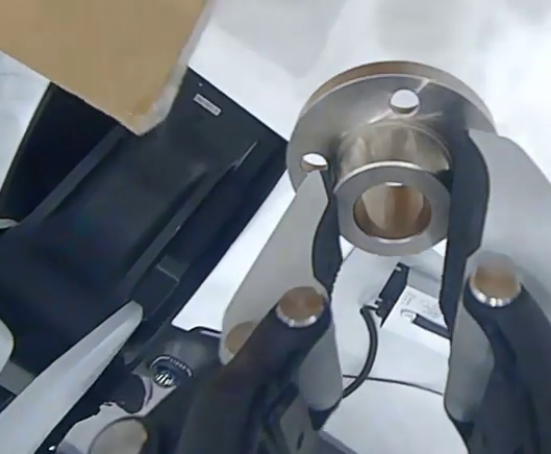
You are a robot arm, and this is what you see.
depth check: the flanged metal bushing located at <387, 166> vs the spot at <63, 335>, which is farther The more distant is the spot at <63, 335>.
depth check: the spot at <233, 368> vs the spot at <395, 5>, which is farther The more distant is the spot at <395, 5>.
depth check: the spot at <525, 421> vs the spot at <232, 331>, which is farther The more distant is the spot at <232, 331>.
Say the depth of the spot at <293, 312>. [m] 0.089 metres from the camera.
How far back from the lens is the spot at <211, 427>? [m] Roughly 0.076 metres from the viewpoint.
Distance between the spot at <63, 335> and the flanged metal bushing located at <387, 166> please
[m] 0.662 metres
